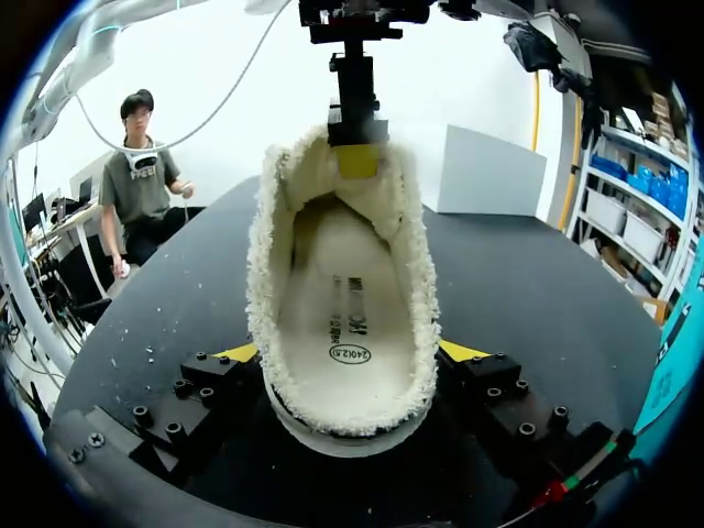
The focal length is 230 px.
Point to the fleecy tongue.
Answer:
(358, 193)

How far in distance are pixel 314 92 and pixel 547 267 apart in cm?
135.8

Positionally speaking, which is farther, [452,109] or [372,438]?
[452,109]

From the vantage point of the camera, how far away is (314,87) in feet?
3.392

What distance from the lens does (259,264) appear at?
0.284 ft

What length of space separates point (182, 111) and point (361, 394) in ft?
5.808

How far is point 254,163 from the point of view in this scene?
124.2 centimetres

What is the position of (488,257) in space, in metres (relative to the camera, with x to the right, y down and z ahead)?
(0.151, -0.004, 0.228)

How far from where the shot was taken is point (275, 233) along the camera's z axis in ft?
0.332

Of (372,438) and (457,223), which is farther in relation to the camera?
(457,223)

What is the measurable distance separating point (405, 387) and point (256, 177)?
66.5 cm

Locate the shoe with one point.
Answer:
[347, 309]

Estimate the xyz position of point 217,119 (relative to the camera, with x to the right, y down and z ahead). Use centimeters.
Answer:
(-83.7, -87.4, 104.9)

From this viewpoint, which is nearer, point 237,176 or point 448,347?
point 448,347

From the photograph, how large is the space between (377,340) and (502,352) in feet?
0.303

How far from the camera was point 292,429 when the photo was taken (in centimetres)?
6.8

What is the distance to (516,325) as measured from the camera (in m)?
0.140

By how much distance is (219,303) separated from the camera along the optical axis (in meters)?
0.152

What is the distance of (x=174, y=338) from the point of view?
4.61 inches
